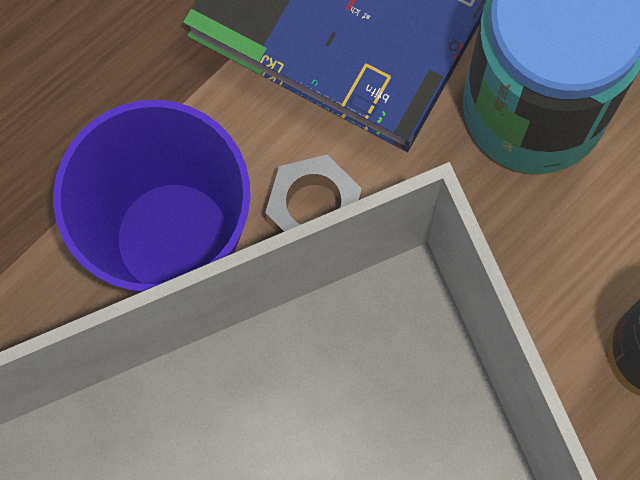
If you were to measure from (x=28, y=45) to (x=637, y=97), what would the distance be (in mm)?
286

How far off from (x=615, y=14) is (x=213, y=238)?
0.701 feet

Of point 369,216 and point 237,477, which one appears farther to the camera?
point 237,477

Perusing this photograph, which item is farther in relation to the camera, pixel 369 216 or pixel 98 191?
pixel 98 191

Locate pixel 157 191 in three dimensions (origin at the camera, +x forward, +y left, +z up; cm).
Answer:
(73.3, 7.4, 2.2)

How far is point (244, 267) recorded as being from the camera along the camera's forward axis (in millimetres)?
615

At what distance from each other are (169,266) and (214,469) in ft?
0.308

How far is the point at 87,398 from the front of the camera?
0.714 meters

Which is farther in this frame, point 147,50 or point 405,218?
point 147,50

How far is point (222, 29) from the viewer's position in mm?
732

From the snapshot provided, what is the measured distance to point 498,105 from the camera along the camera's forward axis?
662 millimetres

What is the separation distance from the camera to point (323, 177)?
0.720 metres

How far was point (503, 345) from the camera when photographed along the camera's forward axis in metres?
0.638

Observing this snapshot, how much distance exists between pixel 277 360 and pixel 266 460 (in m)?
0.045

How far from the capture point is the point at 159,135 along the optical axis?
0.682m

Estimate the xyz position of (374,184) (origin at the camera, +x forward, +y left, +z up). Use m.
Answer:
(0.736, -0.025, 0.026)

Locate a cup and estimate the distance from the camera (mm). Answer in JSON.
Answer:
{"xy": [151, 194], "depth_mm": 732}

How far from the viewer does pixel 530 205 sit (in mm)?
733
